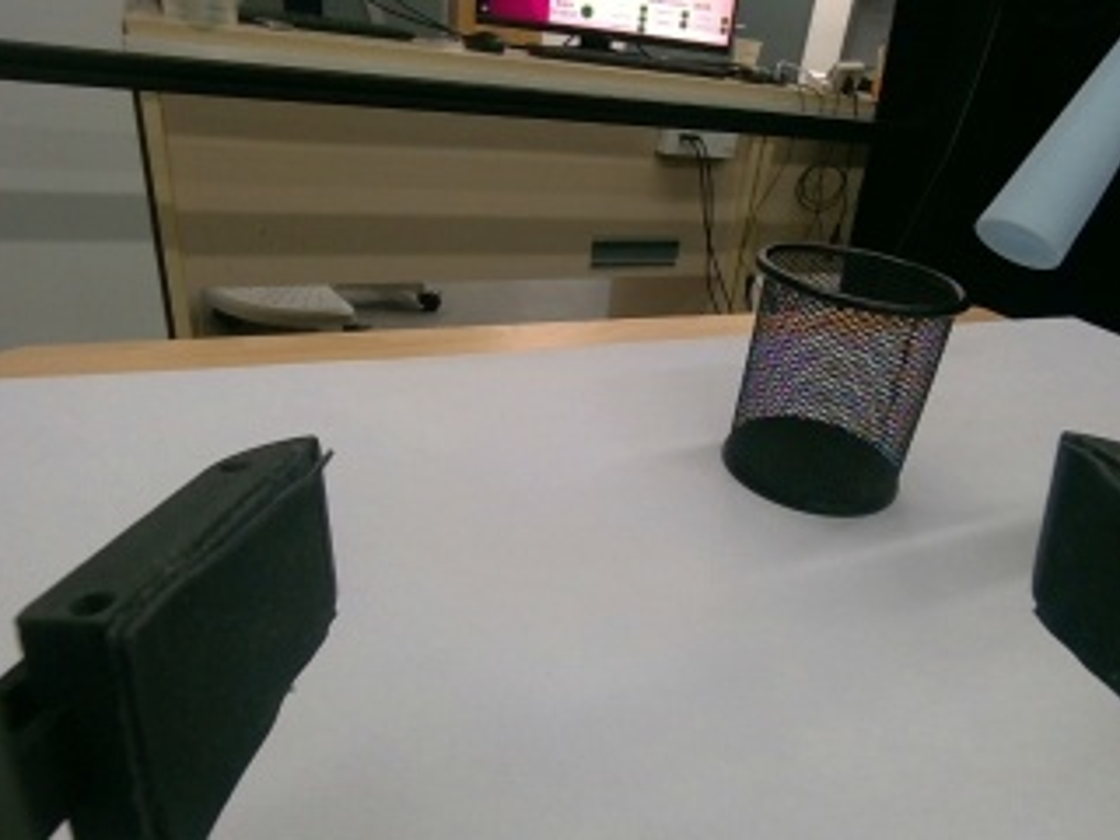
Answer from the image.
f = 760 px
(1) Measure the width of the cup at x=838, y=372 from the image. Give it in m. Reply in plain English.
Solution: A grasp on the cup at x=838, y=372 requires a jaw opening of about 0.076 m.
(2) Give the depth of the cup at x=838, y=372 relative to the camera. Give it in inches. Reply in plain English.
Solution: From the lens, the cup at x=838, y=372 is about 12.0 in away.
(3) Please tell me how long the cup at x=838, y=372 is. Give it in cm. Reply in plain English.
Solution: In the real world, the longest dimension of the cup at x=838, y=372 is about 12.6 cm.
